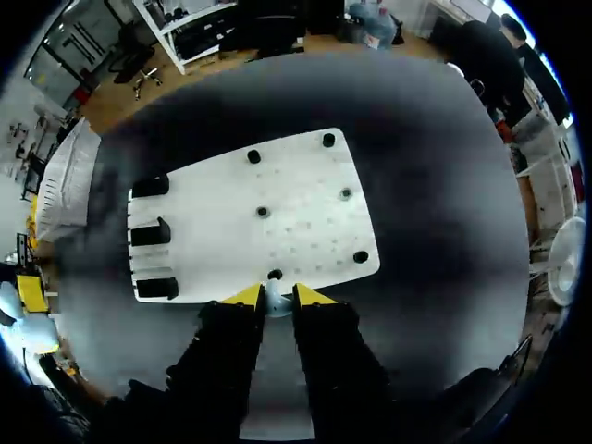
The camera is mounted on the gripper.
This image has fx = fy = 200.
The range from the camera to the surface at (147, 270) is 193 mm.
The distance from the camera to the surface at (146, 325) is 186 mm.
Measured from the camera, the surface at (260, 252) is 183 mm away.
